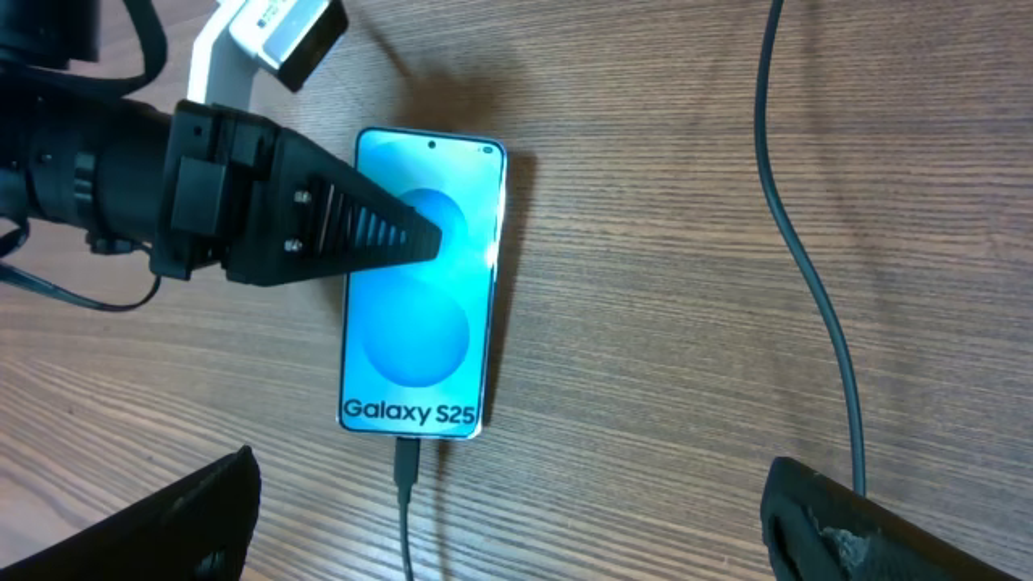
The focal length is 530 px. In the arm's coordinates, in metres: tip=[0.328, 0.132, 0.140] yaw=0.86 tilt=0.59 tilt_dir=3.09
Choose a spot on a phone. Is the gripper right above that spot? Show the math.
Phone: at (417, 305)
Spot straight below the gripper: (639, 376)
Offset right in the image ~ -0.101 m
Offset up in the image ~ 0.030 m
Image right, in the arm's axes = (cos(yaw), sin(yaw)) = (cos(0.86), sin(0.86)) = (0.652, 0.758)
Image up, in the arm's axes = (-sin(yaw), cos(yaw)) = (-0.758, 0.652)
Move = offset right * image right + offset up * image up = -0.101 * (0.652, 0.758) + 0.030 * (-0.758, 0.652) = (-0.089, -0.057) m
New position = tip + move = (0.328, 0.132) + (-0.089, -0.057) = (0.239, 0.075) m
Distance to move = sqrt((-0.089)**2 + (-0.057)**2) = 0.106 m
Lined up (within 0.02 m)? 0.106 >= 0.02, so no
